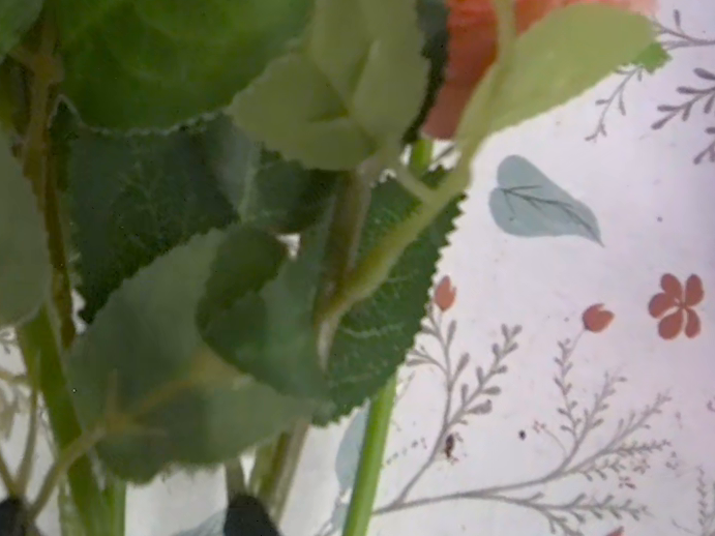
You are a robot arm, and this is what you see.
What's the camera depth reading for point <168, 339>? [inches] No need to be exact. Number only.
4
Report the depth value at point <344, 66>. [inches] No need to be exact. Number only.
3
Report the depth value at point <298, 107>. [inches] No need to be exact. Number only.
4
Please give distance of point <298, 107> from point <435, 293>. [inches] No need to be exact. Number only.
4
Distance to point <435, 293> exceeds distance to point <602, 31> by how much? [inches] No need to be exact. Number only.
3
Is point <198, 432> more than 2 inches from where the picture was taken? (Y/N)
Y
